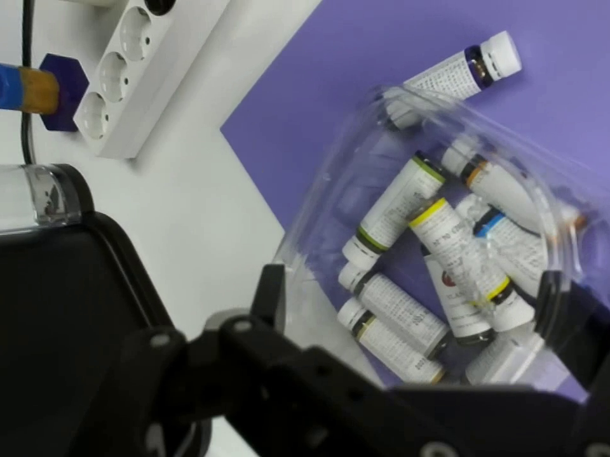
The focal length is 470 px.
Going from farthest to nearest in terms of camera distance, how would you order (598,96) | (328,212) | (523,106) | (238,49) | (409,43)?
(238,49) > (328,212) > (409,43) > (523,106) > (598,96)

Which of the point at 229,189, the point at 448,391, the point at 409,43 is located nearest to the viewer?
the point at 448,391

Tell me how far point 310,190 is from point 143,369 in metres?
0.255

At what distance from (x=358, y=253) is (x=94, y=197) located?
1.103 feet

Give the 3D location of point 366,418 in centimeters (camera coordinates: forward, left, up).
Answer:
(7.7, -1.0, -3.2)

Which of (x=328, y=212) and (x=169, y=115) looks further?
(x=169, y=115)

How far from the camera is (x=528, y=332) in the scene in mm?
251

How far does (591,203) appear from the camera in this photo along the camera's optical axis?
0.793 feet

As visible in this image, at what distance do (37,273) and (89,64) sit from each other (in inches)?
8.47

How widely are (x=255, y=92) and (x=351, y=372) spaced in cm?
30.6

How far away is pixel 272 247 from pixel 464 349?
0.546ft

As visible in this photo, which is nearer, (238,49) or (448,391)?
(448,391)

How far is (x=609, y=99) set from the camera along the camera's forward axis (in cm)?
23.2

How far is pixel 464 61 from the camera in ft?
0.823

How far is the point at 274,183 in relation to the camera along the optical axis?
364mm

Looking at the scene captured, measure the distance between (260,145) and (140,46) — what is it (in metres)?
0.136

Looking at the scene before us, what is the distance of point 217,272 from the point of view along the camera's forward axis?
41.6 cm

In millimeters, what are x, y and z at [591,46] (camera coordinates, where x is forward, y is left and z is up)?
(234, -147, 94)

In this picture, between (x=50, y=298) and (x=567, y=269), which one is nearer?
(x=567, y=269)

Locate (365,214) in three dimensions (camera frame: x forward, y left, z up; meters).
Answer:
(0.318, -0.041, 0.009)

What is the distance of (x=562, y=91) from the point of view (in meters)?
0.244

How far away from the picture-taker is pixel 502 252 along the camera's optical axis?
0.251m

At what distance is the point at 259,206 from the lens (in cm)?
37.8
